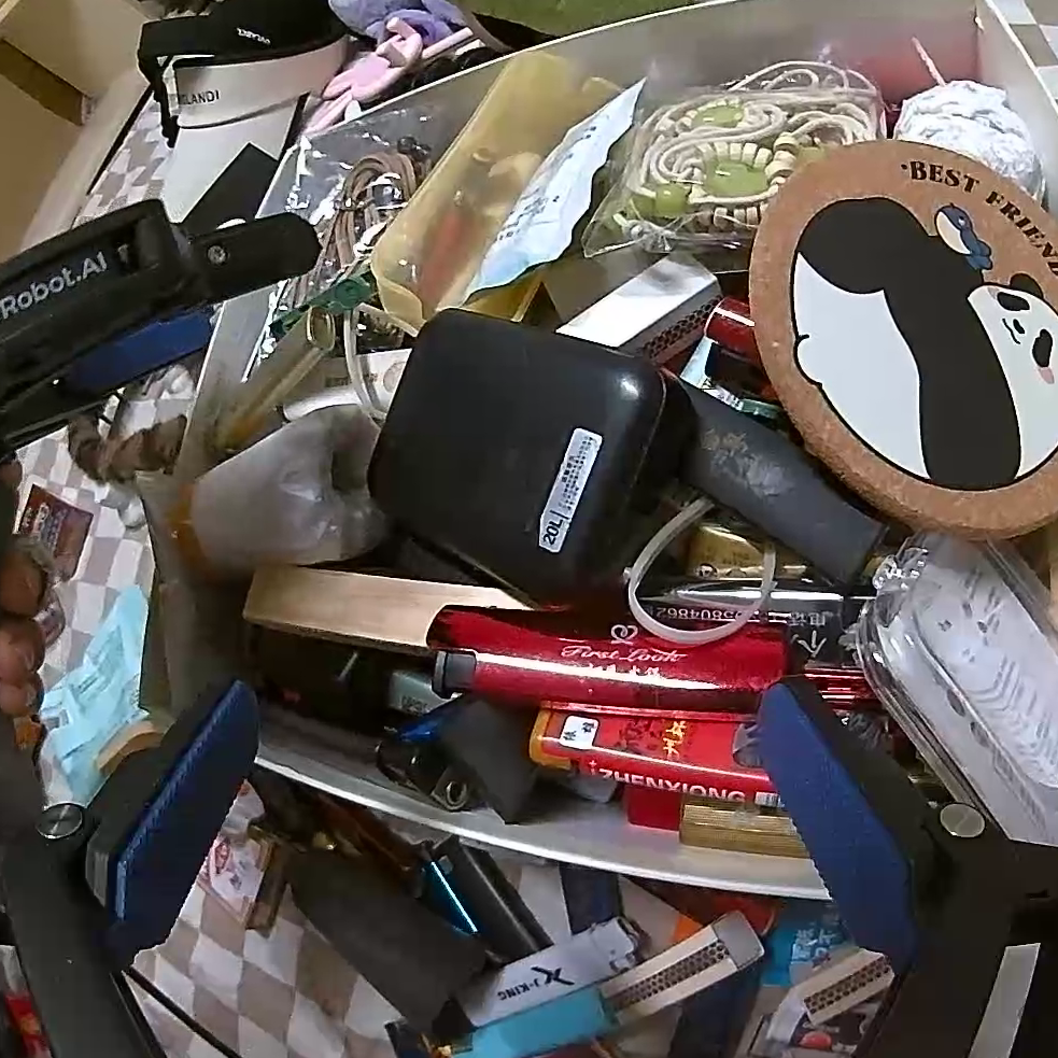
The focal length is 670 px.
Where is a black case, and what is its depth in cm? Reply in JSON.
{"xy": [519, 441], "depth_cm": 14.7}
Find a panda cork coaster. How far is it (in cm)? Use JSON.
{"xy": [932, 324], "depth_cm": 11.6}
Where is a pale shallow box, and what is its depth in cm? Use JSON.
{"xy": [866, 28], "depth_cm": 16.4}
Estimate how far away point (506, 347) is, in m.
0.154
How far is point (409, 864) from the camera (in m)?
0.246
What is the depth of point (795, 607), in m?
0.133
